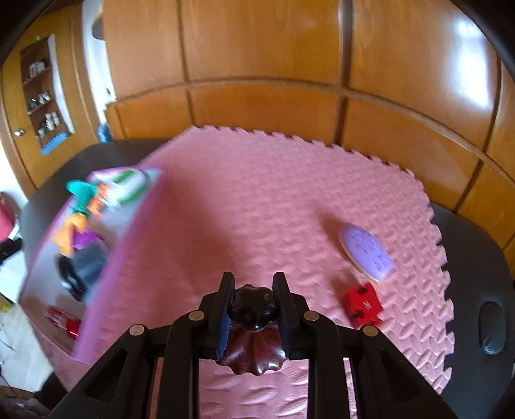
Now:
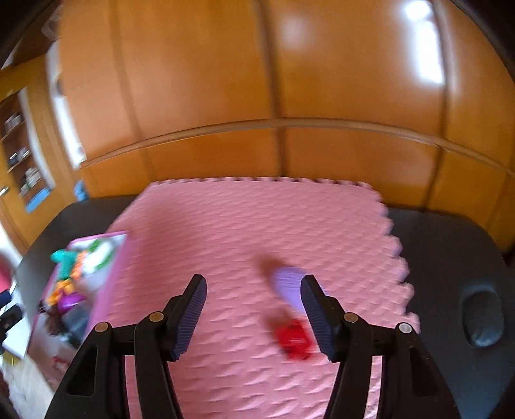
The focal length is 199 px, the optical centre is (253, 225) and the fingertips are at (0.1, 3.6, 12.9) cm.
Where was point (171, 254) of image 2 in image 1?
[216, 198]
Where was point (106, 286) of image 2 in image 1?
[130, 225]
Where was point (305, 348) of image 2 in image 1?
[374, 314]
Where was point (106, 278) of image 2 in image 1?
[132, 216]
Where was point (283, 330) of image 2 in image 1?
[351, 292]
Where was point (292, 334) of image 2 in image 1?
[362, 298]
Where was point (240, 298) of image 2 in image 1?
[302, 253]
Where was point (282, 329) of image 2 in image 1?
[348, 292]
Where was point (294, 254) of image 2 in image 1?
[354, 218]
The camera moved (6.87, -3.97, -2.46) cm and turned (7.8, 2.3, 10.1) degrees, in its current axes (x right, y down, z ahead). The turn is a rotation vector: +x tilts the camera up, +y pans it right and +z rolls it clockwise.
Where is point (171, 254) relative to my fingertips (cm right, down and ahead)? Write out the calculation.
In image 1: (216, 198)
Lens distortion: too large to triangulate
Estimated depth ≈ 30.4 cm
Right of the camera ≈ -13.5 cm
Down from the camera ≈ 4.8 cm
Offset = (right, down, depth) - fingertips = (-13.5, 4.8, 30.4) - (0.1, 3.6, 12.9) = (-13.6, 1.2, 17.5) cm
Between the fingers? no
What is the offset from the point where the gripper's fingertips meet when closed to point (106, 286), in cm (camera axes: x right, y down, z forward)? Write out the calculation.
In image 1: (130, 225)
Lens distortion: too large to triangulate
Estimated depth ≈ 22.5 cm
Right of the camera ≈ -21.9 cm
Down from the camera ≈ 9.0 cm
Offset = (right, down, depth) - fingertips = (-21.9, 9.0, 22.5) - (0.1, 3.6, 12.9) = (-22.0, 5.4, 9.6) cm
Between the fingers? no
